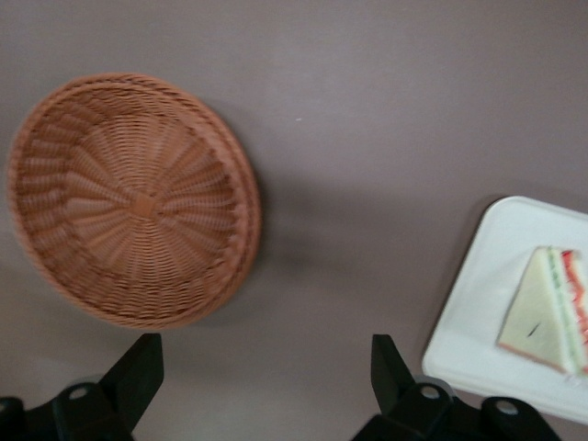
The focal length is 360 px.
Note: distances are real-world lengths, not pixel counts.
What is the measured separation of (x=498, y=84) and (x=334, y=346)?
1.236 feet

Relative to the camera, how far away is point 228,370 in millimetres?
508

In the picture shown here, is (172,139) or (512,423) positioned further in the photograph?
(172,139)

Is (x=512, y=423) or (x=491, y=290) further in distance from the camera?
(x=491, y=290)

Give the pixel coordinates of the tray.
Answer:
(478, 332)

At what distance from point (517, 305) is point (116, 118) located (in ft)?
1.754

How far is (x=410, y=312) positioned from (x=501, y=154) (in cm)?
22.3

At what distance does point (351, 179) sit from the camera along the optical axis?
42.7cm

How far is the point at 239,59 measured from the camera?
40.0 cm

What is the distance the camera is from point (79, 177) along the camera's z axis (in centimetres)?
43.5

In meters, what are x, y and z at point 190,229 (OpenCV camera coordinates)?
(-0.131, 0.005, 0.441)

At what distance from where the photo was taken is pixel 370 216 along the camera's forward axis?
437 millimetres

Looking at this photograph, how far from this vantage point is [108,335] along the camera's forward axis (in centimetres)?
50.6

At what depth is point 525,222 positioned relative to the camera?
0.424 meters

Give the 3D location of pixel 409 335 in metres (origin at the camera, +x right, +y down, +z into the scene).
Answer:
(0.151, 0.148, 0.476)

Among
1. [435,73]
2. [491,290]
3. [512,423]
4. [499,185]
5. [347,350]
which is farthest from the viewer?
[347,350]

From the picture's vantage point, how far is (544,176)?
16.23 inches
